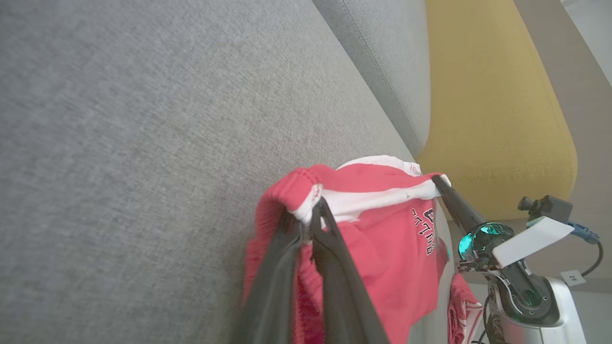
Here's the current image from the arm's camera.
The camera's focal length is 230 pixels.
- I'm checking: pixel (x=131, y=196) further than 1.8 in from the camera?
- Yes
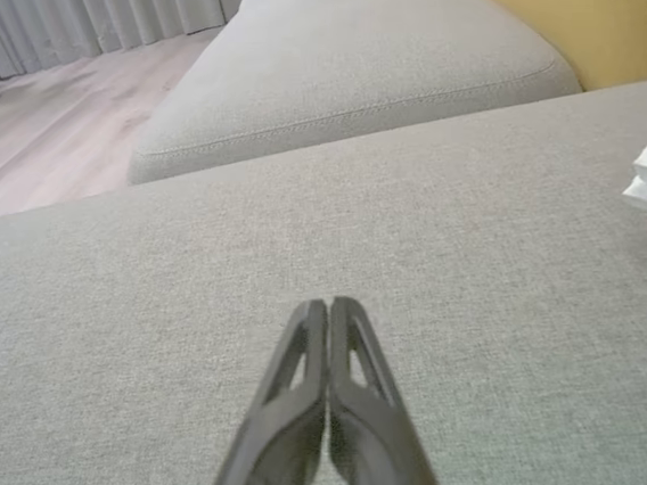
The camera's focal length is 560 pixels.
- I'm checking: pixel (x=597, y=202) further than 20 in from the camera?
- No
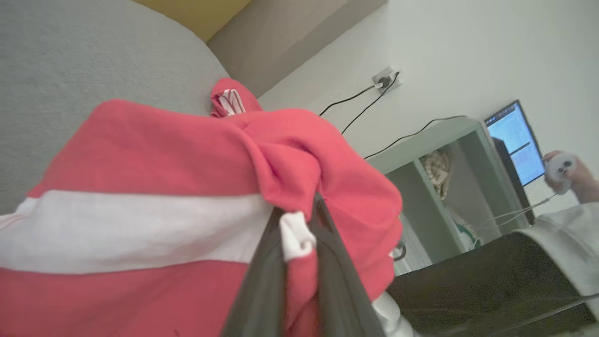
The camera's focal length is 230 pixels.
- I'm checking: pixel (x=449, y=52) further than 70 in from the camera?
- No
